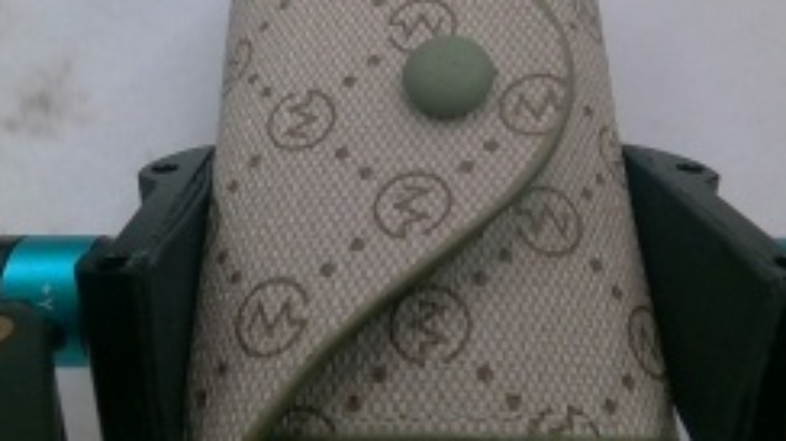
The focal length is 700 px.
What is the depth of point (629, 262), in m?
0.083
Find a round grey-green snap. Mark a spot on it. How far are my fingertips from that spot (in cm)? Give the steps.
Where the fingertips would meet: pixel (417, 236), depth ≈ 11.4 cm
Round grey-green snap: pixel (449, 69), depth ≈ 7.8 cm
Ahead = object depth - fingertip depth = 7.8 - 11.4 = -3.6 cm
Right of the fingertips ≈ 0.1 cm
Down from the fingertips ≈ -2.1 cm
Straight-line distance = sqrt(ahead^2 + right^2 + down^2) = sqrt((-3.6)^2 + 0.1^2 + (-2.1)^2) = 4.2 cm
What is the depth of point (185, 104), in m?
0.145
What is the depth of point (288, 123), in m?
0.083
